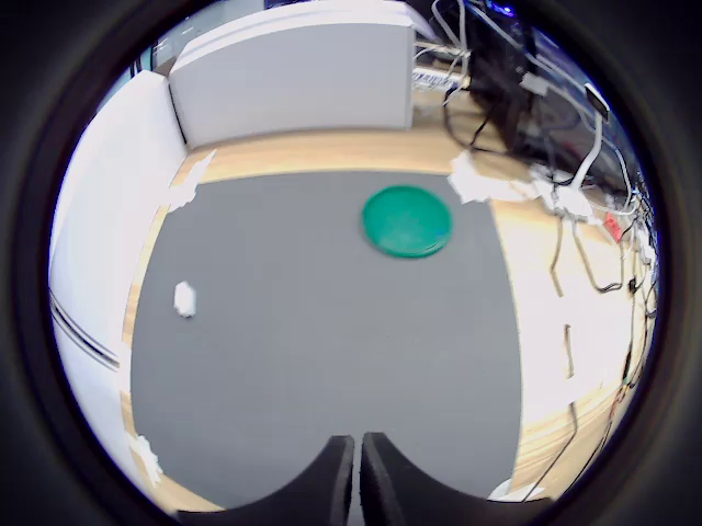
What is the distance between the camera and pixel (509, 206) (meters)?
Roughly 0.303 meters
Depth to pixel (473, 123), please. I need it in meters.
Roughly 0.397 meters
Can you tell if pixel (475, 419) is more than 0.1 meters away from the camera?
Yes
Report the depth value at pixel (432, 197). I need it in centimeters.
Roughly 30.1 centimeters
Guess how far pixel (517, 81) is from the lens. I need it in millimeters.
Roughly 244 millimeters
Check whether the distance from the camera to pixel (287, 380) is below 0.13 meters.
No
